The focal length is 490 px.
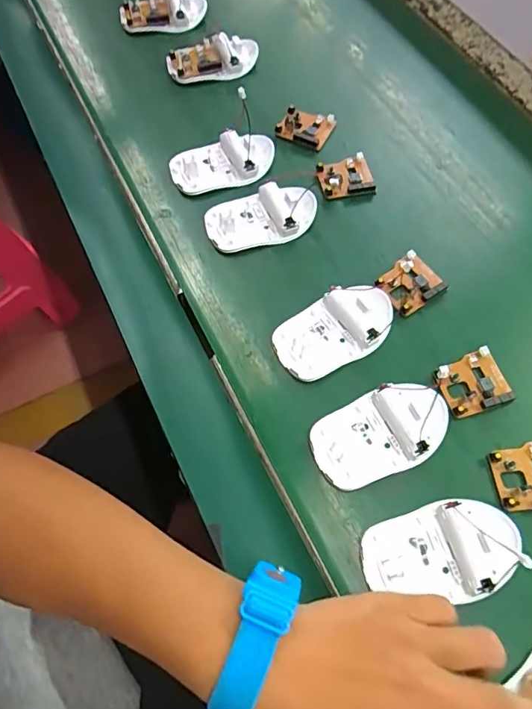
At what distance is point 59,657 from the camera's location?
1.339 ft

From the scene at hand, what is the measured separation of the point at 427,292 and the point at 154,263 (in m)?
0.228

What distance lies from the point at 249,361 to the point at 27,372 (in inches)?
39.50

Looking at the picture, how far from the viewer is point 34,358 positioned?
121.1 centimetres

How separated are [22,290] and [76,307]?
0.135 meters

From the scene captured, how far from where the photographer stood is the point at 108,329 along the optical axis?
1250mm

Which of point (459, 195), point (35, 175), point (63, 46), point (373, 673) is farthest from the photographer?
point (35, 175)

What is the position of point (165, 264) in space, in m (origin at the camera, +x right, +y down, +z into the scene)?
(-0.086, -0.077, 0.425)

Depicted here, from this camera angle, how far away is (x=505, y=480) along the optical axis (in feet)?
1.094

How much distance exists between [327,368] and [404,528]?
0.402ft

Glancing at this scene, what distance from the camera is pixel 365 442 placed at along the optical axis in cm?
34.3

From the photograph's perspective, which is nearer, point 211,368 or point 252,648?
point 252,648

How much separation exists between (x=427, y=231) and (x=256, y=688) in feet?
1.211

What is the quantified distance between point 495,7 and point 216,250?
557 millimetres

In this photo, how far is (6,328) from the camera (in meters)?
1.176

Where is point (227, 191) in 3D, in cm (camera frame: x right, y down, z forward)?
(-3.5, -15.1, 45.6)

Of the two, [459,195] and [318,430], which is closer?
[318,430]

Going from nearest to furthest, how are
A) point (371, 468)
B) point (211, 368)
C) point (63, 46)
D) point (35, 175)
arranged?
point (371, 468) → point (211, 368) → point (63, 46) → point (35, 175)

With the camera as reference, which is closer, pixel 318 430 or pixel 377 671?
pixel 377 671

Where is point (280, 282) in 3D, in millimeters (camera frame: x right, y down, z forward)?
(12, -59, 405)

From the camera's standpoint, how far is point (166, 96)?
54.4 centimetres

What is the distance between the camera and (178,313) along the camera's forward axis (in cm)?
40.3

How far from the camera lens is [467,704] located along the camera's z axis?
0.736ft
